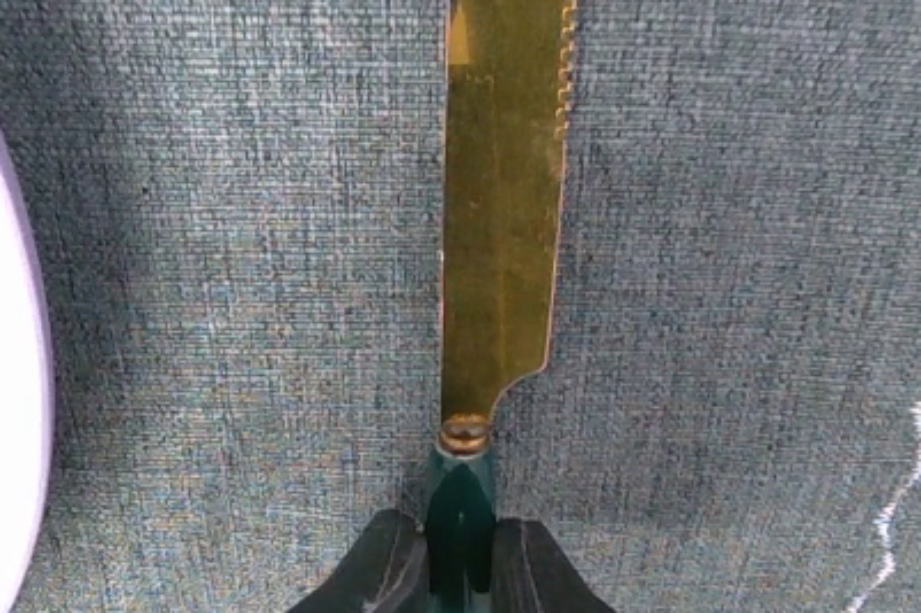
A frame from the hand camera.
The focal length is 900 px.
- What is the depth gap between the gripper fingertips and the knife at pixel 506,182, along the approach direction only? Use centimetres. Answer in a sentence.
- For the fingertips to be even with the knife at pixel 506,182, the arm must advance 2.2 cm.
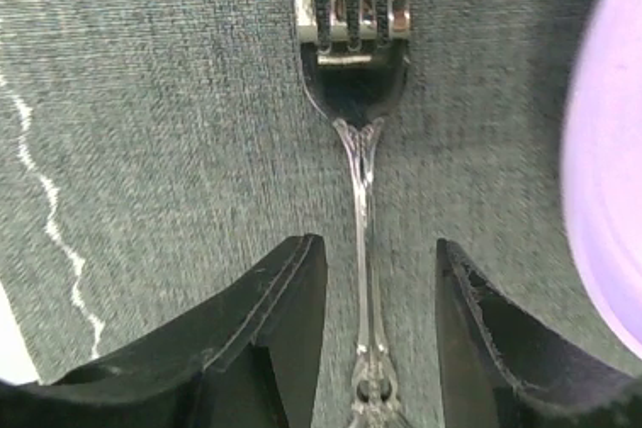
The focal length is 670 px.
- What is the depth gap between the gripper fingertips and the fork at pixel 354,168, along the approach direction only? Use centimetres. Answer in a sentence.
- For the fingertips to be even with the fork at pixel 354,168, the arm must advance 3.0 cm.
